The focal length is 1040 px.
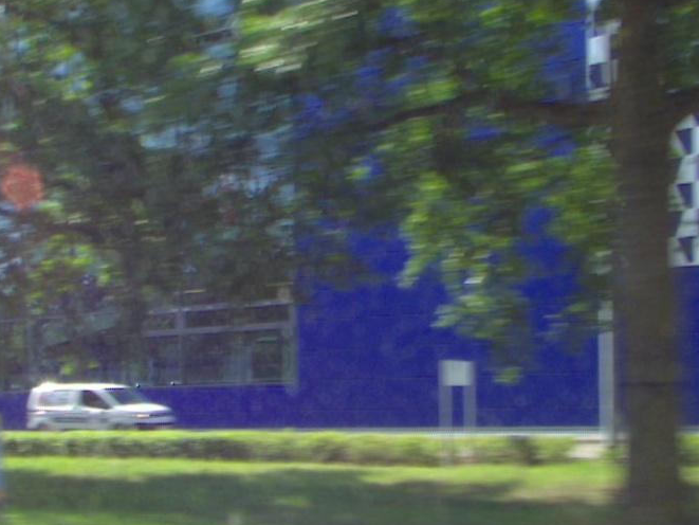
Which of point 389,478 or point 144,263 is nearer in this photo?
point 144,263

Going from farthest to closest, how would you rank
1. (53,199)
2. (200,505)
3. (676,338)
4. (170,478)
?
1. (170,478)
2. (53,199)
3. (200,505)
4. (676,338)

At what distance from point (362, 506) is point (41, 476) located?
8.13 metres

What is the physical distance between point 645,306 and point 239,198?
722 centimetres

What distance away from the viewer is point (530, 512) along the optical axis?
13755 millimetres

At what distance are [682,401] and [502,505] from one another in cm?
576

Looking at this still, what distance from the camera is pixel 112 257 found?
18.5 metres

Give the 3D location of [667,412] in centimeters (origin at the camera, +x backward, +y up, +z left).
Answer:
(-943, -127, -274)

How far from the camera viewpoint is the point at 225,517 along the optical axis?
43.5 ft

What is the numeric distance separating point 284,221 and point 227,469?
6.14 meters

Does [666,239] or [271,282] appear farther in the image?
[271,282]

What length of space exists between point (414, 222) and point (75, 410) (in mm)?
15775

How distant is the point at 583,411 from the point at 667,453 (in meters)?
24.5

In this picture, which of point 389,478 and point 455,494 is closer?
point 455,494

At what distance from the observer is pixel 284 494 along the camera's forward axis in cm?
1495

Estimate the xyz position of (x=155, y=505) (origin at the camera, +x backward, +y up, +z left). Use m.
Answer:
(-14.35, -3.29, 2.74)

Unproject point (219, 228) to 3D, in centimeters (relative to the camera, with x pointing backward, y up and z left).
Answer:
(-1284, 41, 160)

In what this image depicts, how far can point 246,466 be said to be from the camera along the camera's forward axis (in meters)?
20.5

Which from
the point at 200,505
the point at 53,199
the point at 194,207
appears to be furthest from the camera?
the point at 53,199

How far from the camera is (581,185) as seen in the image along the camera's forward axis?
1616cm

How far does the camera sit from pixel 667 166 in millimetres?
9664

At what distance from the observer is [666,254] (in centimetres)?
959

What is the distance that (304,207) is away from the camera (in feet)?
51.8
